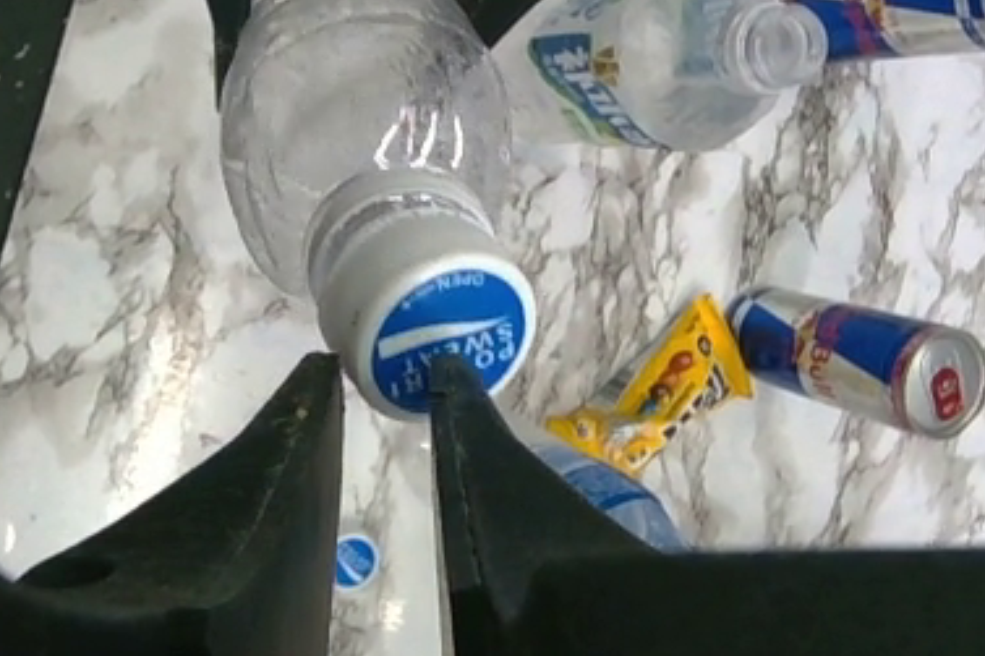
Input: Were the two exactly the same model, which would appear tinier in this gripper's view, the white bottle cap @ (416, 286) or the yellow candy packet @ (685, 375)?
Output: The yellow candy packet.
Input: Should the gripper head left in the camera's view if it wants to get sideways closer to the yellow candy packet @ (685, 375)?
Output: No.
Input: Sweeping the white bottle cap @ (416, 286) closer to the yellow candy packet @ (685, 375): fingers go on which side of the white bottle cap @ (416, 286), right or left, in the camera view?
Output: Left.
Input: Of the statements the white bottle cap @ (416, 286) is nearer or the yellow candy packet @ (685, 375) is nearer, regarding closeness to the lens, which one is an error?
Output: The yellow candy packet is nearer.
